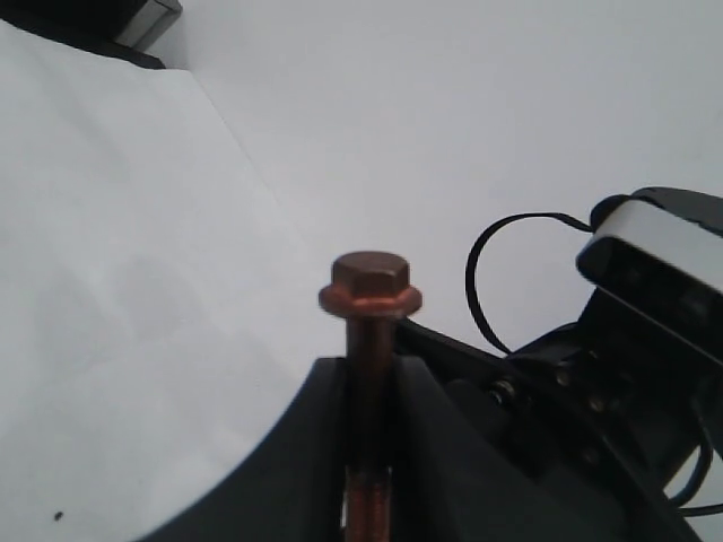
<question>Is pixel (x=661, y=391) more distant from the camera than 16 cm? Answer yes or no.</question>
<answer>Yes.</answer>
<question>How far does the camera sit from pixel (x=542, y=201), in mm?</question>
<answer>It's about 618 mm away.</answer>
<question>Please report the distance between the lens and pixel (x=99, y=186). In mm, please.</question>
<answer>439 mm or so.</answer>
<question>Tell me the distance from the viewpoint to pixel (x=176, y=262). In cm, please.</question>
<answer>About 46.2 cm.</answer>
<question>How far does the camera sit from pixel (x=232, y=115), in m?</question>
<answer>Roughly 0.718 m from the viewpoint.</answer>
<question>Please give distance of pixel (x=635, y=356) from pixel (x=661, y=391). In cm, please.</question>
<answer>roughly 1.5 cm</answer>
